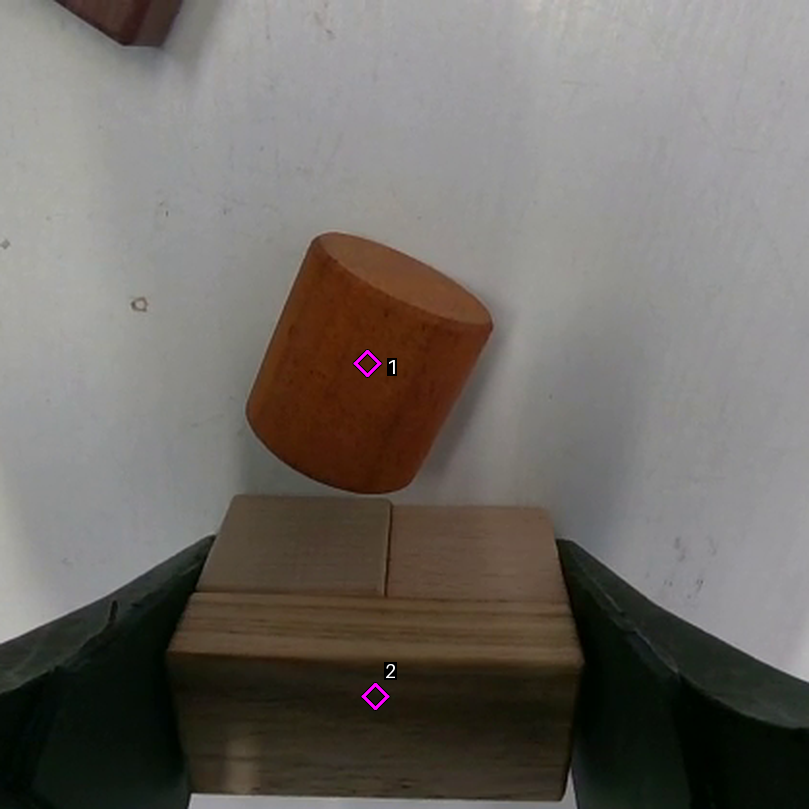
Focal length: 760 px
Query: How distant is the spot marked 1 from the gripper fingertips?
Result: 56 millimetres.
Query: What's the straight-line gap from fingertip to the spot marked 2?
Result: 44 millimetres.
